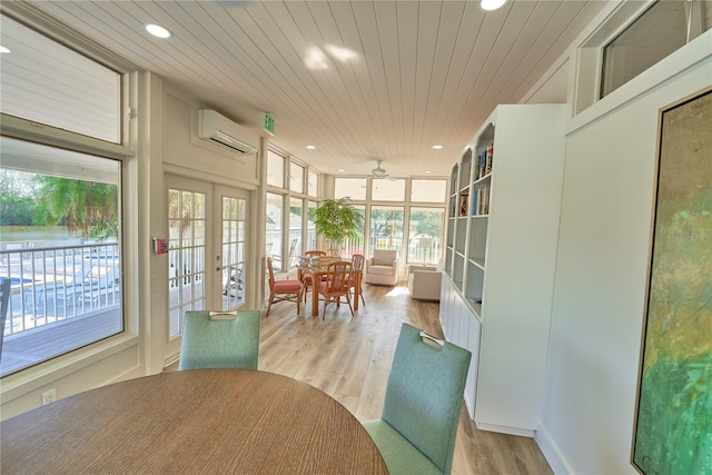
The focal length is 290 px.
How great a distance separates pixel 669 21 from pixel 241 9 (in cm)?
210

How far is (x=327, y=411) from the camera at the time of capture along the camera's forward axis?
116cm

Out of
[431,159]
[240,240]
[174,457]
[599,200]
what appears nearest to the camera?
[174,457]

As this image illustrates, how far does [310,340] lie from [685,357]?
3.27m

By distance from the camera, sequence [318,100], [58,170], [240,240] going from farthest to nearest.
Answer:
1. [240,240]
2. [318,100]
3. [58,170]

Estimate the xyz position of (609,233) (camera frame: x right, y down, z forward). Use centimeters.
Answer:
(127, -2, 146)

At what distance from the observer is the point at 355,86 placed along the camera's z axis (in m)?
2.55

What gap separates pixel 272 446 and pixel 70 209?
2297mm

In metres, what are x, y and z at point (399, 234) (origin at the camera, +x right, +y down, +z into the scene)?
(1.16, -0.09, 7.65)

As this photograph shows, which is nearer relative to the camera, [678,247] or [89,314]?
[678,247]

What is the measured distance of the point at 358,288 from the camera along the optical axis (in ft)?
15.9

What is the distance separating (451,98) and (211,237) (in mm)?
3061

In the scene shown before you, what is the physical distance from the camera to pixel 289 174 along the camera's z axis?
558 cm

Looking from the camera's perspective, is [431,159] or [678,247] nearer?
[678,247]

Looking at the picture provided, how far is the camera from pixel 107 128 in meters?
2.29

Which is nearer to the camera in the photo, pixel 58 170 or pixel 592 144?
pixel 592 144

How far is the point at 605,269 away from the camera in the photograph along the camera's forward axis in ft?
4.82

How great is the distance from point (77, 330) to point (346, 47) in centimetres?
287

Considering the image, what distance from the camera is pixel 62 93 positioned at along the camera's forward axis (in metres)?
1.99

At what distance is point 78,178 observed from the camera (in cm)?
212

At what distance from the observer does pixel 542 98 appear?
2559mm

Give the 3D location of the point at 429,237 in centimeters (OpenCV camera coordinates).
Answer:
(189, 0, 742)

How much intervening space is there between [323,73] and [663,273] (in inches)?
93.9
